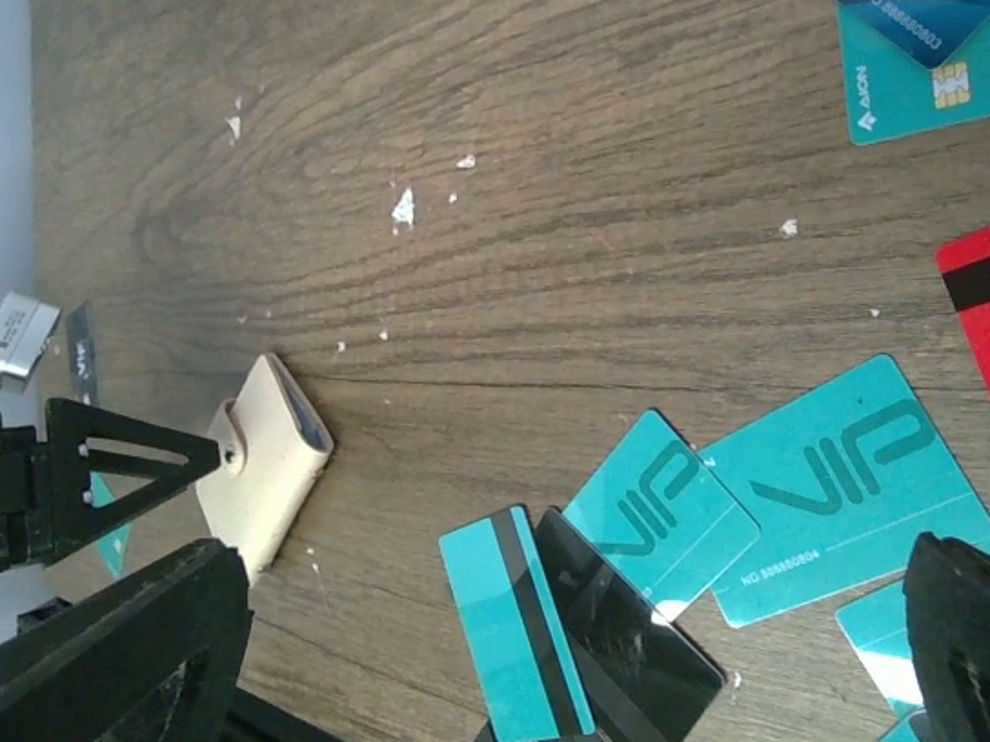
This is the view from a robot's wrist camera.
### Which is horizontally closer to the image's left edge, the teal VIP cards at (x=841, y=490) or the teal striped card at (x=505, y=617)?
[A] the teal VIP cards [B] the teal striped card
[B]

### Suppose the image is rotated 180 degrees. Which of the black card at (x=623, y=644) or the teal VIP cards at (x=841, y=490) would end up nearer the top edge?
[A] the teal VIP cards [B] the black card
[B]

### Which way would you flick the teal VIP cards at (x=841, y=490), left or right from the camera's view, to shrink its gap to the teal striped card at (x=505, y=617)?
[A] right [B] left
[B]

